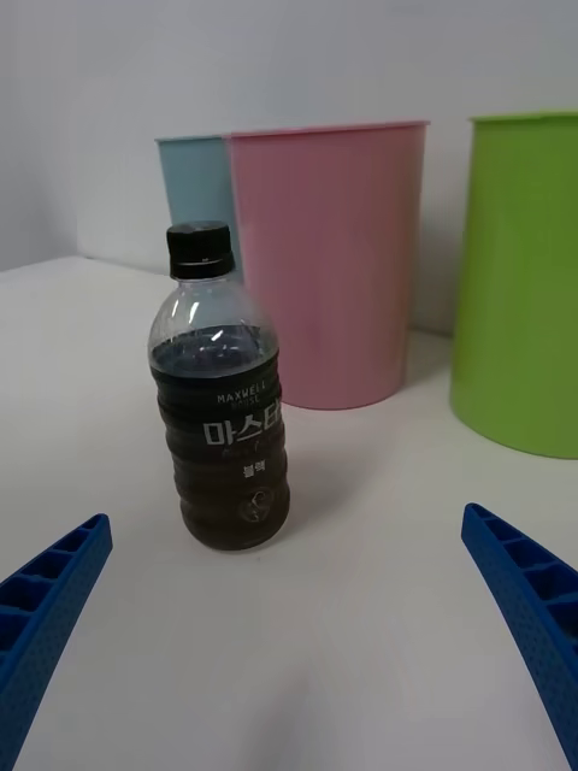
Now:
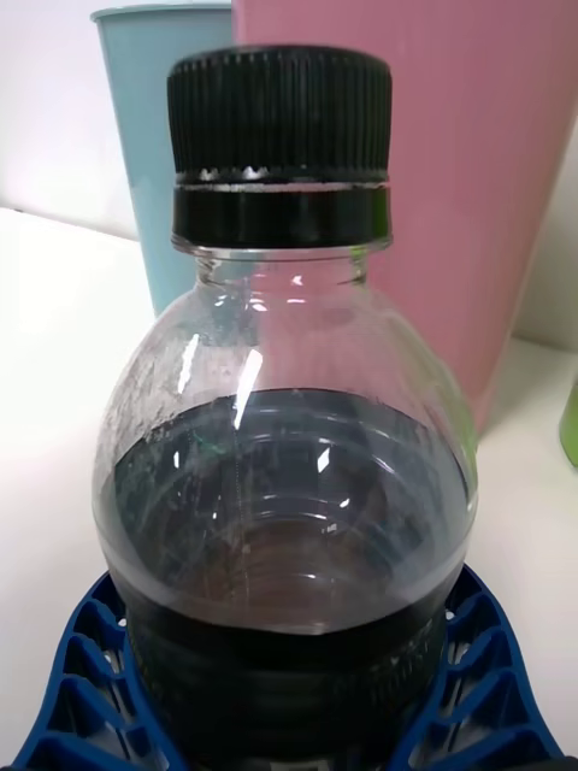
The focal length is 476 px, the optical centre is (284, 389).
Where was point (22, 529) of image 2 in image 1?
[108, 436]
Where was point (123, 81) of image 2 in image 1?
[171, 176]
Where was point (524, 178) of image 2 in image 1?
[380, 231]
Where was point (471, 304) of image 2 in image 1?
[363, 300]
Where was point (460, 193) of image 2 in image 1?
[343, 240]
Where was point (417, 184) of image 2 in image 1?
[319, 236]
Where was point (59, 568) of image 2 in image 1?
[130, 451]
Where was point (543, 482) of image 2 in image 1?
[426, 414]
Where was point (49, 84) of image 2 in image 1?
[119, 167]
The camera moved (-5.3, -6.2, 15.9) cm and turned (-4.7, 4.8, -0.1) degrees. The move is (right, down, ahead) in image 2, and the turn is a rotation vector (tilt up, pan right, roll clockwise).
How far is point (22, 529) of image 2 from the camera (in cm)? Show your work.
Same point in image 1: (108, 436)
Lens distortion: small
With the camera's turn undone = (108, 436) rotated by (4.7, -4.8, 0.1) degrees = (62, 397)
Disparity in y = 397 − 529 = -132 px
Pixels from centre = 397 − 389 = 8 px
Depth = (focal length × move down − pixels from centre × move ahead) ÷ disparity = (476 × (-6.2) − 8 × 15.9) ÷ (-132) = (-2951.2 − 127.2) ÷ (-132) = -3078.4 ÷ (-132) = 23.3 cm
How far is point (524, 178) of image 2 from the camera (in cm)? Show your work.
Same point in image 1: (380, 231)
Lens distortion: small
With the camera's turn undone = (380, 231) rotated by (4.7, -4.8, 0.1) degrees = (342, 189)
Disparity in x = 342 − 524 = -182 px
Pixels from centre = 342 − 284 = 58 px
Depth = (focal length × move right − pixels from centre × move ahead) ÷ disparity = (476 × (-5.3) − 58 × 15.9) ÷ (-182) = (-2522.8 − 922.2) ÷ (-182) = -3445 ÷ (-182) = 18.9 cm
